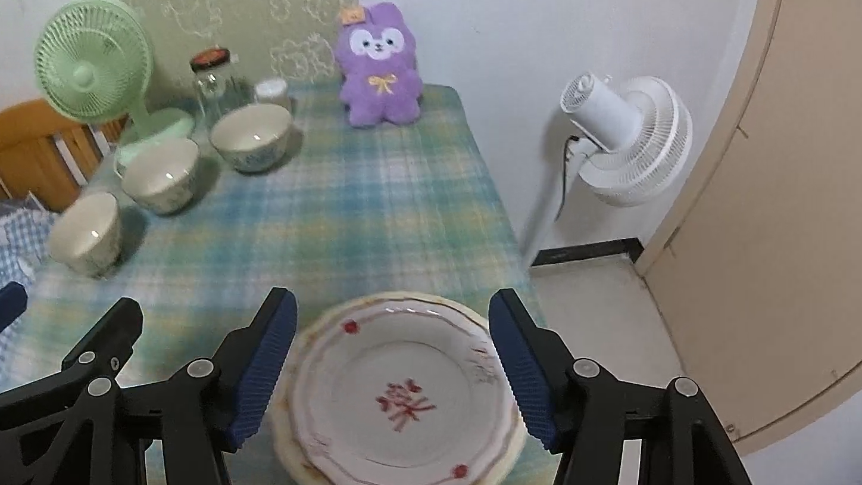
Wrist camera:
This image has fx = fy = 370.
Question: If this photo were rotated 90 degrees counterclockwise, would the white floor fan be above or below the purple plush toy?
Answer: Above

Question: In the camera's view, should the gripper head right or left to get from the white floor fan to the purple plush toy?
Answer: Left

